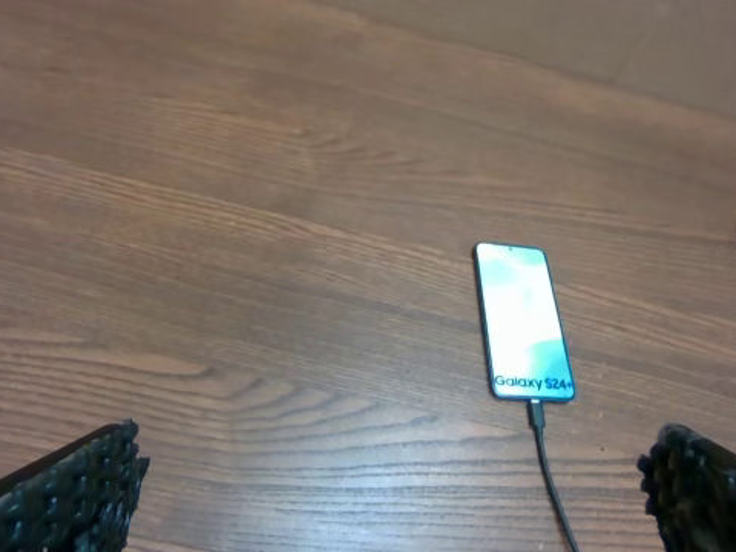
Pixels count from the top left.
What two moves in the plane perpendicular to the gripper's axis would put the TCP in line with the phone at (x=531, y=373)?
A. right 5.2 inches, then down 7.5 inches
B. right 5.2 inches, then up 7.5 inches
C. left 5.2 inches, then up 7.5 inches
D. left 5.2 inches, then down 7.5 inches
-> A
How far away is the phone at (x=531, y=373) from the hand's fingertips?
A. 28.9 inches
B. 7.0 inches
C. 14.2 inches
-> C
